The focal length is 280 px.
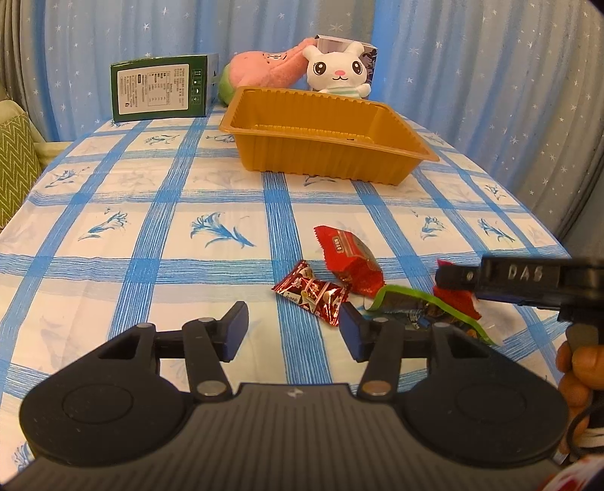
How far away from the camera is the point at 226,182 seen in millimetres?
320

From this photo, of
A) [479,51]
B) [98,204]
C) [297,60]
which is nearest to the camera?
[98,204]

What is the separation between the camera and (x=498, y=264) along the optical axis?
13.0cm

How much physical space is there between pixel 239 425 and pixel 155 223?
24.2 cm

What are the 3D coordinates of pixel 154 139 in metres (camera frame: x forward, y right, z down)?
(0.392, -0.223, -0.158)

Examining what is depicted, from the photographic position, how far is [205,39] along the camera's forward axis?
696 mm

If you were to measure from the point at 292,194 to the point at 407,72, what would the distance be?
71.1 centimetres

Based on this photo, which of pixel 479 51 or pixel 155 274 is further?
pixel 479 51

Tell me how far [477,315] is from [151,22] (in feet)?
3.46

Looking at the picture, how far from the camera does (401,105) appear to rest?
785 mm

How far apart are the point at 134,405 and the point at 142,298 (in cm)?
15.7

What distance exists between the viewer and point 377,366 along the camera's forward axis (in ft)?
0.22

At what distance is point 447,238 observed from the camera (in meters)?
0.29

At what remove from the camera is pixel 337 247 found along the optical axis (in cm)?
19.7

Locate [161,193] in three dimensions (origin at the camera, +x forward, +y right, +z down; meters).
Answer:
(0.288, -0.149, -0.051)

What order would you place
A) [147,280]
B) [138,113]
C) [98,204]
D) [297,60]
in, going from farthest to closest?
[297,60], [138,113], [98,204], [147,280]

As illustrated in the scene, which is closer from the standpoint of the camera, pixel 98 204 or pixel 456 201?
pixel 98 204

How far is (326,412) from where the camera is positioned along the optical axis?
52 millimetres

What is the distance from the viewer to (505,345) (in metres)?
0.18

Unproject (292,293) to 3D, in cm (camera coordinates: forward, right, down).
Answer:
(19.9, -0.1, 3.9)

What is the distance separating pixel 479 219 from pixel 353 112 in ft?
0.92

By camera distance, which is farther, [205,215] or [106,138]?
[106,138]

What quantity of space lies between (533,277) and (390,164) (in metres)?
0.25
